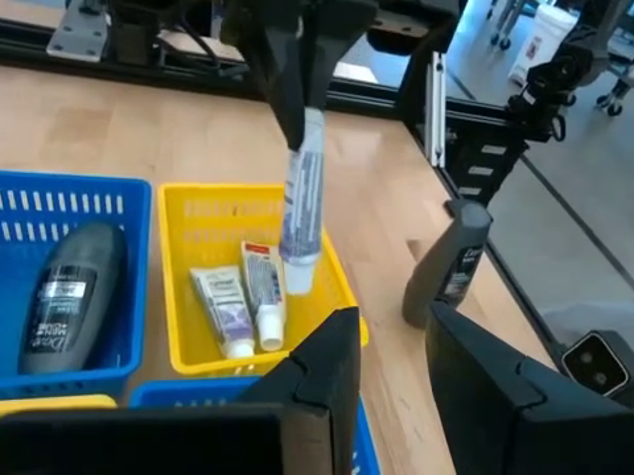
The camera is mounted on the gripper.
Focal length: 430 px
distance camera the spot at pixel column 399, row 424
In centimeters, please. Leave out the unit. 28.3
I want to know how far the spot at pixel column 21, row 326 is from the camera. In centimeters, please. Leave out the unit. 27.7
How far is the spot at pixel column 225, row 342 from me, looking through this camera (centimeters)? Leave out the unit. 27.7
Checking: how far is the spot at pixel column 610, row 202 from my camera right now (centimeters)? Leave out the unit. 246.7
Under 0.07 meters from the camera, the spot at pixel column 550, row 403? Yes
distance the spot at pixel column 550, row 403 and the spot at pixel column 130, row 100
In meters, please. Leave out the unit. 0.524
